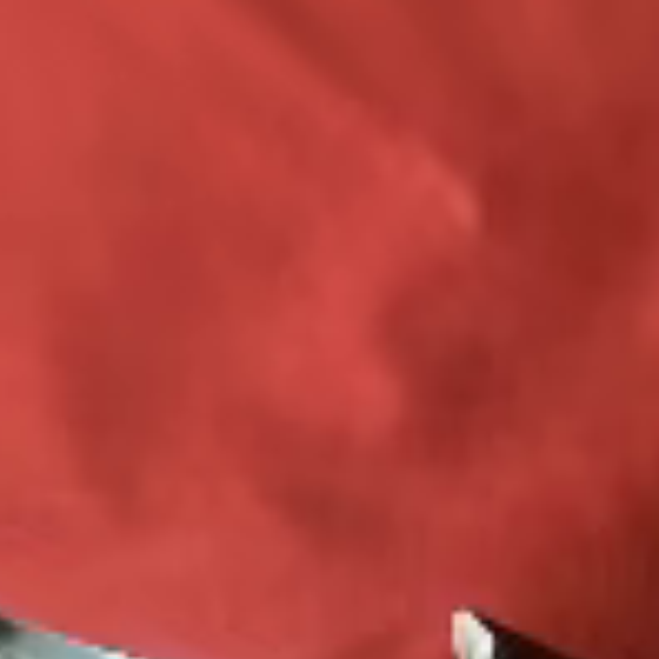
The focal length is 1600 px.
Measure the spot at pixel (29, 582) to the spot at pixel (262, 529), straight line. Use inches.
1.7

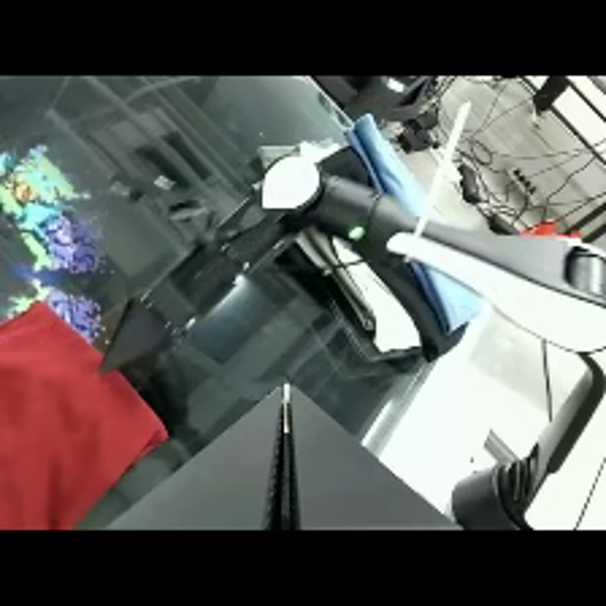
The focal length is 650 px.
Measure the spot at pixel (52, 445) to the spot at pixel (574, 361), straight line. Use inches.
39.8

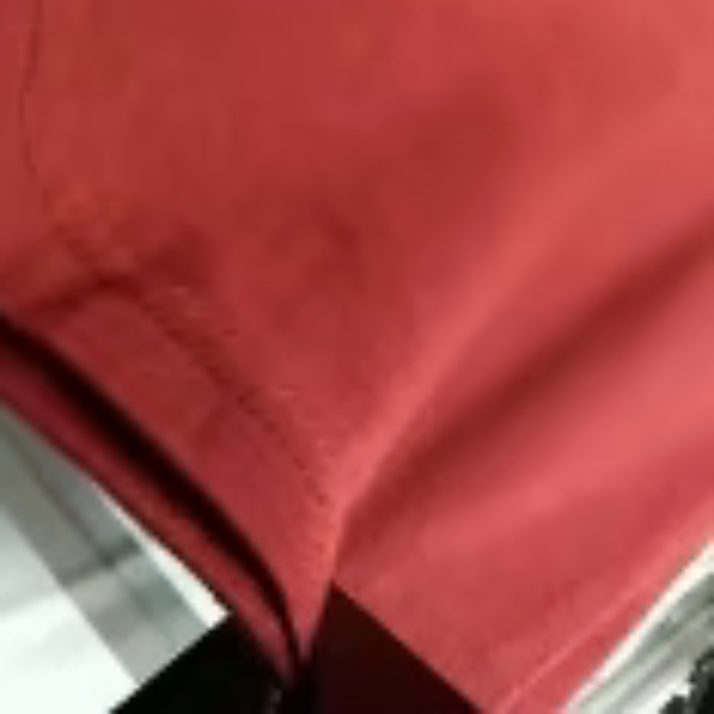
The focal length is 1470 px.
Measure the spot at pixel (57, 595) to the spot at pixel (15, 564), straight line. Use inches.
0.8

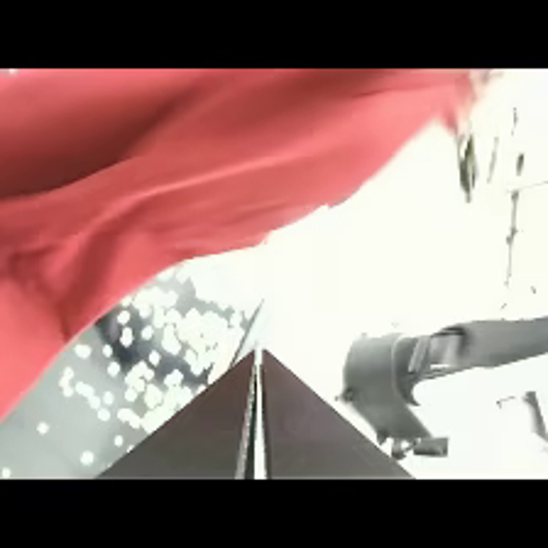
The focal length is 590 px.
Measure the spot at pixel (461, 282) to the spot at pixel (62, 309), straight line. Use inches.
34.6

